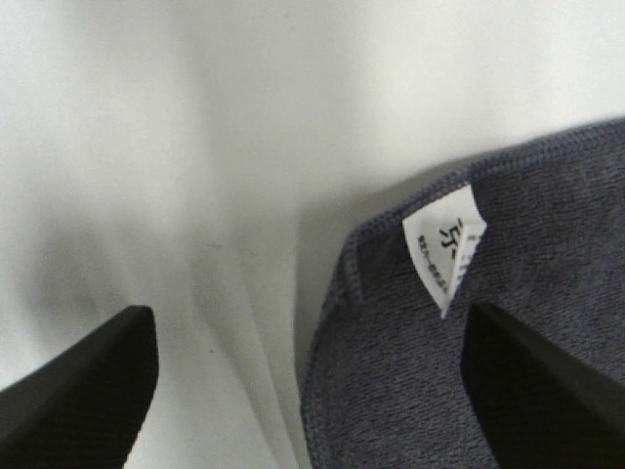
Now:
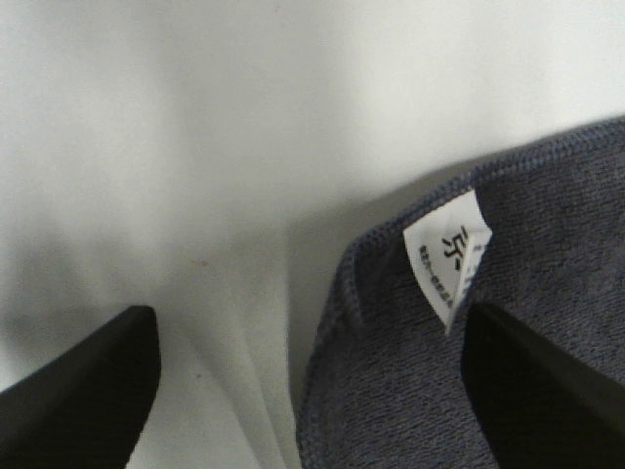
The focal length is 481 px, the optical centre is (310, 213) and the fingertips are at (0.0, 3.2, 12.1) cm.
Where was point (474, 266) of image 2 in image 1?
[468, 254]
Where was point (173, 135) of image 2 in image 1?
[193, 126]
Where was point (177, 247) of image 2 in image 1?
[195, 231]
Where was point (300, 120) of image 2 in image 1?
[309, 115]
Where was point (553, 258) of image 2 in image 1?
[545, 252]
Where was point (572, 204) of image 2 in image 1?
[563, 201]
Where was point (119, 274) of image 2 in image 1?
[143, 255]
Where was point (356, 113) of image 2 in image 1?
[362, 110]
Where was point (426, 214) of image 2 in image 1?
[424, 206]
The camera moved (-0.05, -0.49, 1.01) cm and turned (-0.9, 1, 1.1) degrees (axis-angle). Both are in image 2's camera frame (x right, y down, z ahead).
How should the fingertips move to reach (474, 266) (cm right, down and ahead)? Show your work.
Match in image 1: (468, 254)
Lens distortion: small
Without the rotation = (468, 254) rotated by (0.9, -1, -1.1) degrees = (459, 243)
Disparity in y = 243 - 266 = -23 px
Pixels from centre = 243 - 213 = 30 px
Depth = (focal length * move down - pixels from centre * move ahead) / disparity = (481 * (-0.49) - 30 * 1.01) / (-23) = (-235.69 - 30.3) / (-23) = -265.99 / (-23) = 11.6 cm
Right of the camera = (x - centre x) * depth / focal length = (474 - 310) * 11.6 / 481 = 4.0 cm
Down from the camera = (y - centre y) * depth / focal length = (266 - 213) * 11.6 / 481 = 1.3 cm
From the fingertips = (right, down, depth) - fingertips = (4.0, 1.3, 11.6) - (0.0, 3.2, 12.1) = (4.0, -1.9, -0.5) cm
Between the fingers? no
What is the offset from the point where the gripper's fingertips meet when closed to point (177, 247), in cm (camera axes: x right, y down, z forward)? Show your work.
Match in image 1: (195, 231)
Lens distortion: small
Without the rotation = (195, 231) rotated by (0.9, -1, -1.1) degrees = (186, 226)
Disparity in y = 226 - 247 = -21 px
Pixels from centre = 226 - 213 = 13 px
Depth = (focal length * move down - pixels from centre * move ahead) / disparity = (481 * (-0.49) - 13 * 1.01) / (-21) = (-235.69 - 13.13) / (-21) = -248.82 / (-21) = 11.8 cm
Right of the camera = (x - centre x) * depth / focal length = (177 - 310) * 11.8 / 481 = -3.3 cm
Down from the camera = (y - centre y) * depth / focal length = (247 - 213) * 11.8 / 481 = 0.8 cm
From the fingertips = (right, down, depth) - fingertips = (-3.3, 0.8, 11.8) - (0.0, 3.2, 12.1) = (-3.3, -2.4, -0.3) cm
Between the fingers? no
